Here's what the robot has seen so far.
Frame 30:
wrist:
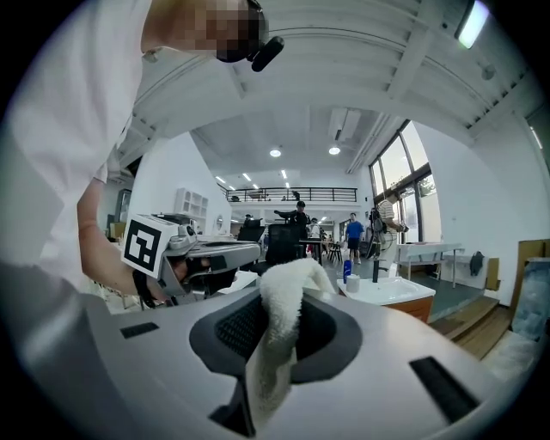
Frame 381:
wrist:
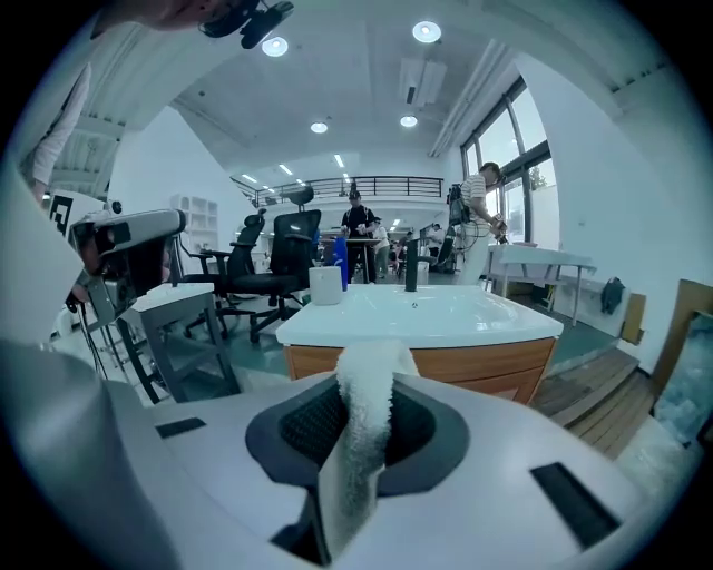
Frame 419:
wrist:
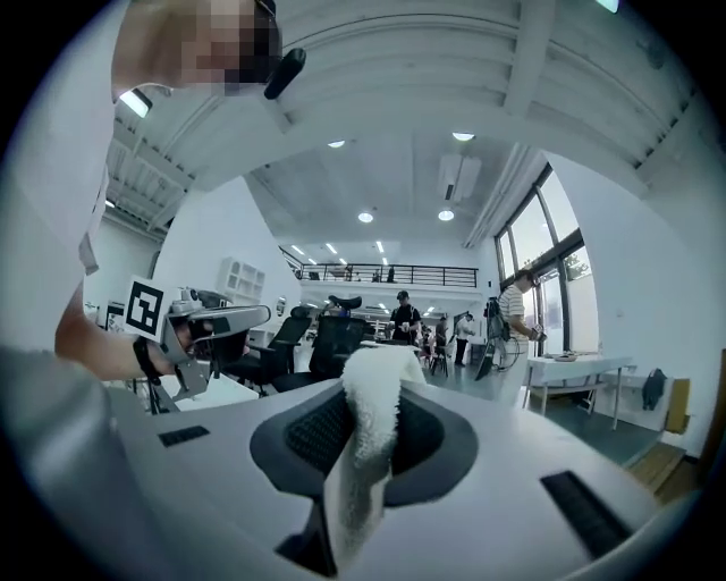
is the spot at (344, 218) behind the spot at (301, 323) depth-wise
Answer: yes
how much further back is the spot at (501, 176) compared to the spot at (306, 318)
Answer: Estimated 1.66 m.
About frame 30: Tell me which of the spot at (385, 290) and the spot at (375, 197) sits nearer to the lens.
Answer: It looks like the spot at (385, 290) is nearer.
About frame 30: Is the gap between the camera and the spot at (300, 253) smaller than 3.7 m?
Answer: yes
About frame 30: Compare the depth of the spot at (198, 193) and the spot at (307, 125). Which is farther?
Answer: My answer is the spot at (307, 125).
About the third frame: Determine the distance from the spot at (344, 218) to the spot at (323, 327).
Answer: The distance is about 7.33 m.
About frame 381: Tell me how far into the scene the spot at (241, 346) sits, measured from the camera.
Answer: I'd say 1.22 m.
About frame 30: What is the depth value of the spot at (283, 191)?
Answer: About 8.38 m.
